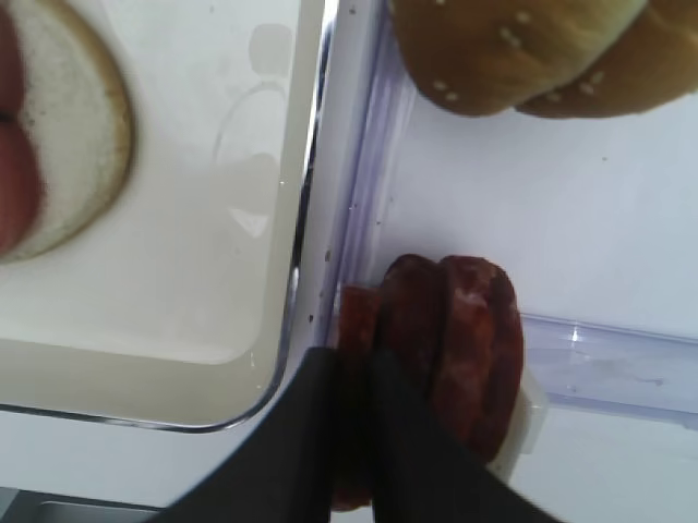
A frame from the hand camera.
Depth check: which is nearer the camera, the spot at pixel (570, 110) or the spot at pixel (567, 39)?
Weighing the spot at pixel (570, 110) against the spot at pixel (567, 39) for camera distance, the nearer is the spot at pixel (567, 39).

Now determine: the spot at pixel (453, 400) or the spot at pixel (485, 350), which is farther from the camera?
Looking at the spot at pixel (453, 400) and the spot at pixel (485, 350), the one further back is the spot at pixel (485, 350).

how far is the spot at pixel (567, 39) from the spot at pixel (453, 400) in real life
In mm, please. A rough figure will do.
Measured in 3D, the distance from the spot at pixel (453, 400) to the spot at pixel (567, 39) is 61 millimetres.

